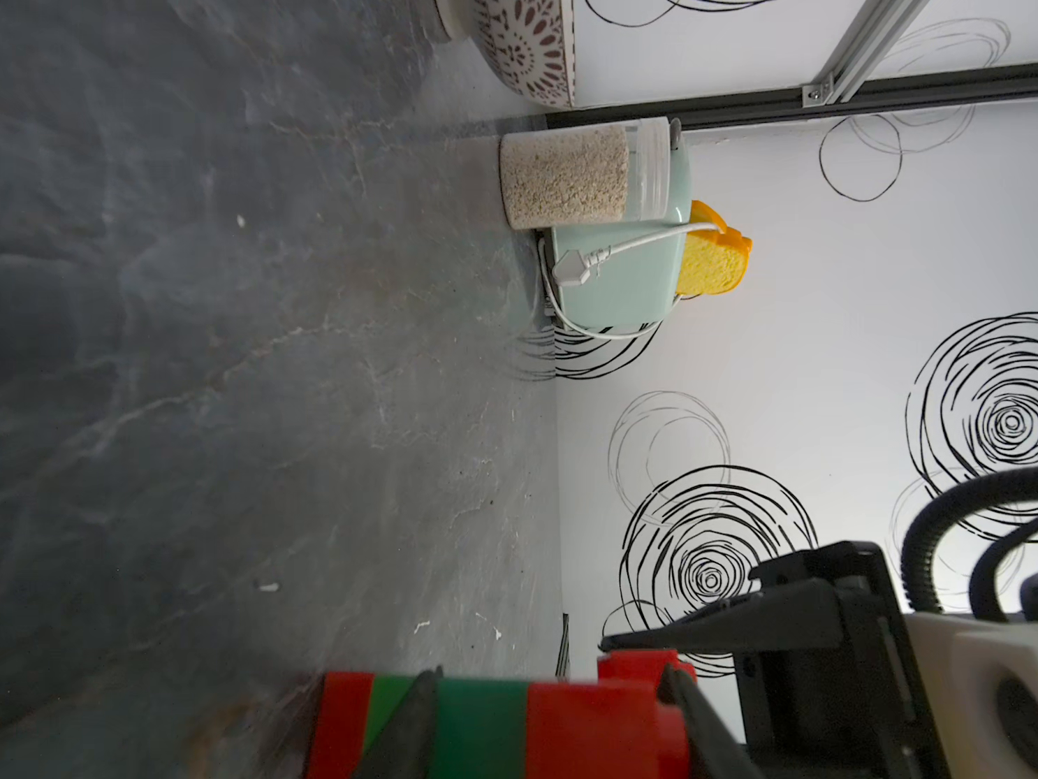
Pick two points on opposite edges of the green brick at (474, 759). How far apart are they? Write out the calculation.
True size ≈ 1.6 cm
Endpoints: (431, 758), (523, 761)
Apparent size = √((523 − 431)² + (761 − 758)²) = 92 px
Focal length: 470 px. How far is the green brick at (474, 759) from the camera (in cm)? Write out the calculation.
Depth = focal length × true size / apparent size = 470 × 1.6 / 92 = 8.2 cm
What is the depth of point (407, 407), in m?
0.174
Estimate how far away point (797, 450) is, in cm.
71.4
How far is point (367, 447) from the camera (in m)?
0.144
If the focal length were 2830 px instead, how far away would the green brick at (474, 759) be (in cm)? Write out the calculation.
Depth = focal length × true size / apparent size = 2830 × 1.6 / 92 = 49.2 cm
